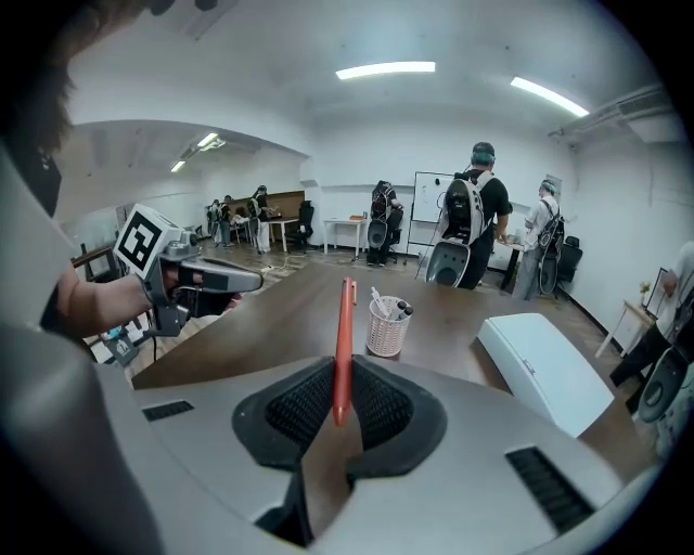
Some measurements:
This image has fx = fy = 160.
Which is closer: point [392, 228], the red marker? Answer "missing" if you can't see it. the red marker
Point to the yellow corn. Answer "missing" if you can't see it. missing
